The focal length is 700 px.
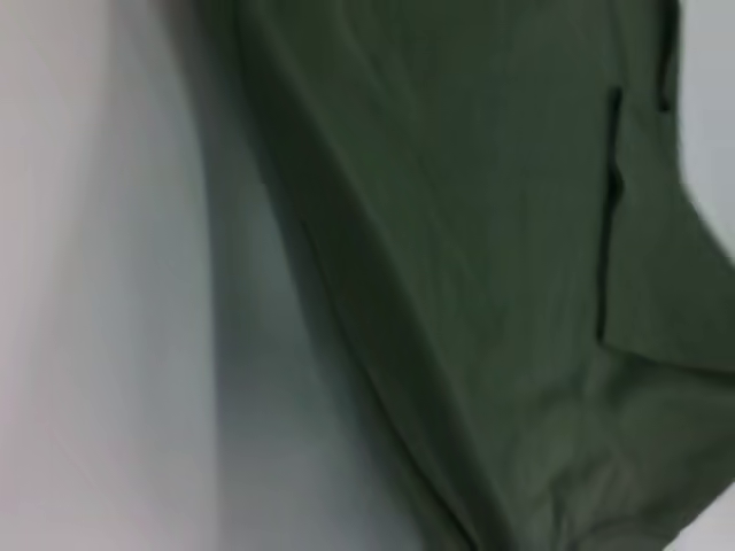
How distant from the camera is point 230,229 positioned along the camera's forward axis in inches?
8.90

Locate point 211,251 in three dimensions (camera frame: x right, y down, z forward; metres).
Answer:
(-0.046, -0.009, 0.220)

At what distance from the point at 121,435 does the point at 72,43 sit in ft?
0.358

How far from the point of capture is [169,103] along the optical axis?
216 mm

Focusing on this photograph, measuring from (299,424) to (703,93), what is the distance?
53.3 cm

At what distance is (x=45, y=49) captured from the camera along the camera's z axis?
19.0cm

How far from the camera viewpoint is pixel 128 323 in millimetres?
197

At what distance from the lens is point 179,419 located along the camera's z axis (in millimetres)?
204

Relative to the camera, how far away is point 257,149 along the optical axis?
9.40 inches

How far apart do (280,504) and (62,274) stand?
0.100 meters

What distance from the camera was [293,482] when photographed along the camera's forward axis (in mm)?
232

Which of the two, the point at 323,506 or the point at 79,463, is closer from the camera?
the point at 79,463

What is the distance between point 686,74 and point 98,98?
0.525 meters

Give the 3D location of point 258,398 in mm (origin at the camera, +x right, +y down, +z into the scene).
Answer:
(-32, 39, 226)

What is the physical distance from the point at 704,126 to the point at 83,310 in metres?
0.567

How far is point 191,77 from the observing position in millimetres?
223

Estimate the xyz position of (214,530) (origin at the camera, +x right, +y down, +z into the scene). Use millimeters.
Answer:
(-43, 74, 208)

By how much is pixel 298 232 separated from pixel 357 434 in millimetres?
77

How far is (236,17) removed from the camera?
23.6 centimetres

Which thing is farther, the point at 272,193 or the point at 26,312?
the point at 272,193
